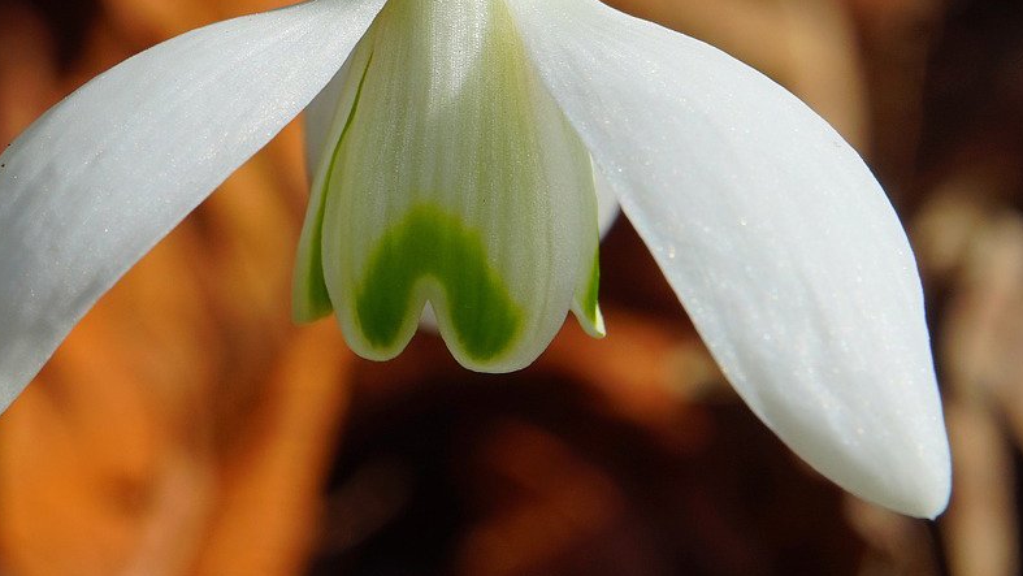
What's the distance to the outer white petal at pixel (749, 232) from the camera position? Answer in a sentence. That's 8.1 cm.
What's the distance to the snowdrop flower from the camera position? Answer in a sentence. That's 8.7 cm.
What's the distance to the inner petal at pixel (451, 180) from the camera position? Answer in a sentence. That's 8.7 cm.
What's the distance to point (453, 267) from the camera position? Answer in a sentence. That's 8.8 cm.
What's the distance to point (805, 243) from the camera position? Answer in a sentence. That's 8.1 cm.
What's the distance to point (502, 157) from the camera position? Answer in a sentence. That's 8.8 cm.
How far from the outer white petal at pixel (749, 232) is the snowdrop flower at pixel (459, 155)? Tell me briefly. Approximately 1.1 cm.
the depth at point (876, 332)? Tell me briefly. About 8.0 cm.
